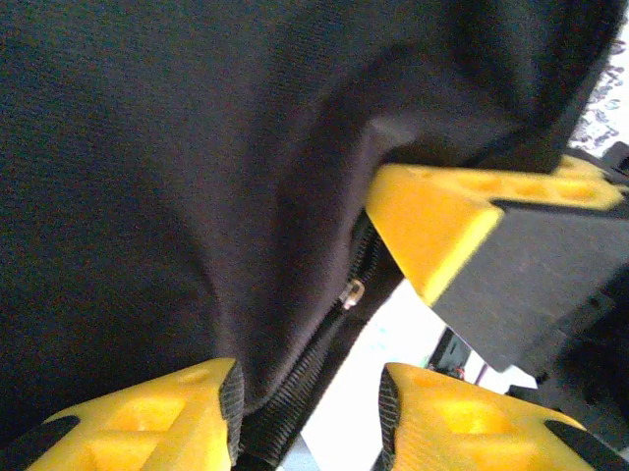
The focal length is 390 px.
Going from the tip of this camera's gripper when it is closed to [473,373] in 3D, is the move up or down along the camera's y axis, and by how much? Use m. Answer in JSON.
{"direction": "down", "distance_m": 0.131}

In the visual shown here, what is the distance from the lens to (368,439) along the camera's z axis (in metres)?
0.333

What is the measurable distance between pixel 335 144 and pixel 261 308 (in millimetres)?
56

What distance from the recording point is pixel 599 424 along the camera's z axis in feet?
0.329

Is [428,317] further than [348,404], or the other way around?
[428,317]

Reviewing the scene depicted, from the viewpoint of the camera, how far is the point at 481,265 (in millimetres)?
98

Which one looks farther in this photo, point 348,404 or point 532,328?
point 348,404

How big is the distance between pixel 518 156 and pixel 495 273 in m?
0.042

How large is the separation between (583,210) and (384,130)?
54mm

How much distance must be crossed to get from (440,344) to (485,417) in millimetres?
366

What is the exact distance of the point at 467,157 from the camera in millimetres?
121

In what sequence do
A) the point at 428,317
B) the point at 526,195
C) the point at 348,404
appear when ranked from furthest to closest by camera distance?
1. the point at 428,317
2. the point at 348,404
3. the point at 526,195

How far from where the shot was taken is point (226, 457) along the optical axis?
80 millimetres

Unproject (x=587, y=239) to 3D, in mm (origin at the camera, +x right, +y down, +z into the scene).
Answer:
(64, 0, 88)

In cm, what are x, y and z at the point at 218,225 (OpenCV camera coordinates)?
(-2.4, -0.4, 10.5)

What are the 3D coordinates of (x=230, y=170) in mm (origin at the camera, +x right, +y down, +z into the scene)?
(-21, -18, 103)

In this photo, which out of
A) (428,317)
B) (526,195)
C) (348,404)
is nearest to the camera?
(526,195)

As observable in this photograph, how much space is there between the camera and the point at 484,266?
9.8 centimetres

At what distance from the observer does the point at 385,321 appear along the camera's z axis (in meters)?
0.320

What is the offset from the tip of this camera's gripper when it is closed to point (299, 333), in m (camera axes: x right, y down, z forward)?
(-0.004, -0.004, 0.031)

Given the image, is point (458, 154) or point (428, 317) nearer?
point (458, 154)

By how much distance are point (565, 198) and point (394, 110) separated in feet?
0.170

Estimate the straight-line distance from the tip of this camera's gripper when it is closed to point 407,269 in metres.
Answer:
0.042

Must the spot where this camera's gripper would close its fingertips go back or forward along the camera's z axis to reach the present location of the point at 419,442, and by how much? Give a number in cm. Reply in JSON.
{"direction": "back", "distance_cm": 2.9}

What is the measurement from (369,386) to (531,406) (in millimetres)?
268

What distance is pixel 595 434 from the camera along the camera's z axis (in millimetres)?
100

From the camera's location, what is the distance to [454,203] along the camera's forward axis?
9.8 centimetres
